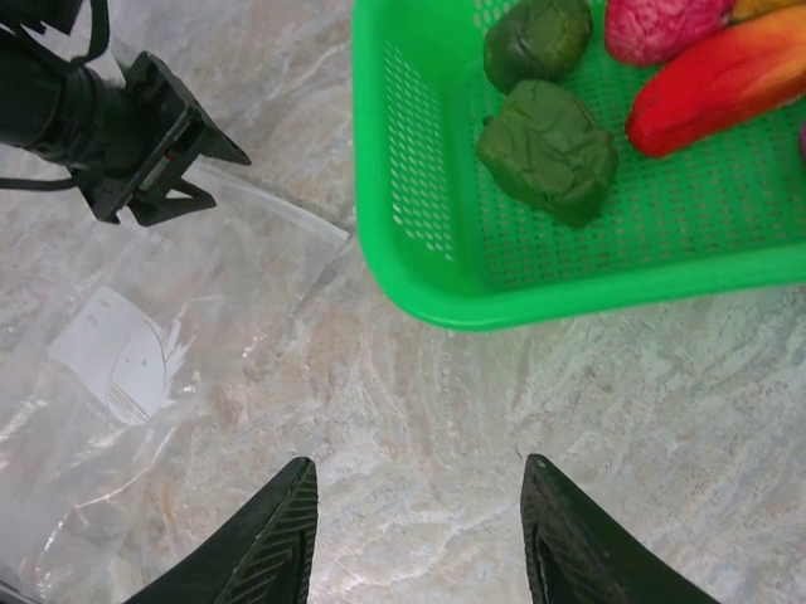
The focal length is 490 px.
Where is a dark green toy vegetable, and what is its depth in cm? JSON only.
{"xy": [547, 151], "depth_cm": 28.0}
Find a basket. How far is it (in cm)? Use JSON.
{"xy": [707, 219], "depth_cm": 29.0}
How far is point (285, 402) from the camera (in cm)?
36.3
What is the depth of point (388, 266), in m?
0.252
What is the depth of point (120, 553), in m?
0.379
